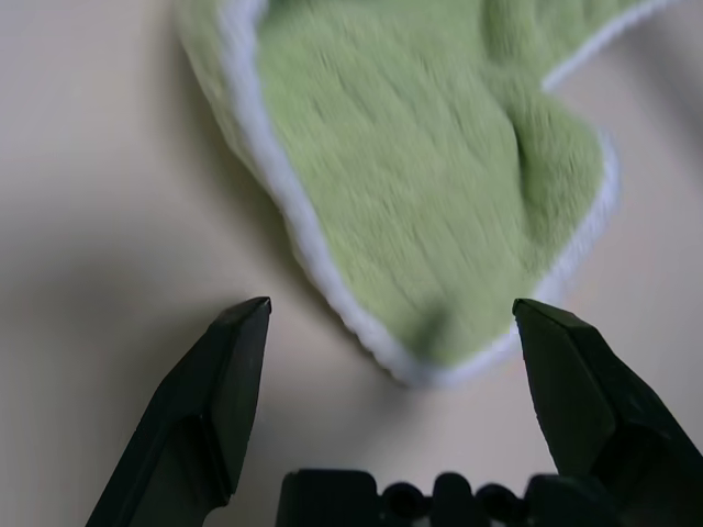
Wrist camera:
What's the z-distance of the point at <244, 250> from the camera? 13.8 cm
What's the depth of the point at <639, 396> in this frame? 7.7 cm
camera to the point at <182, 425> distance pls 7.3 cm
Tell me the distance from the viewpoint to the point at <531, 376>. 10.8 cm
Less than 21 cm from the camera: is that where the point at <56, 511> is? yes
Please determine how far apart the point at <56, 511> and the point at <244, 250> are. 8.0 cm
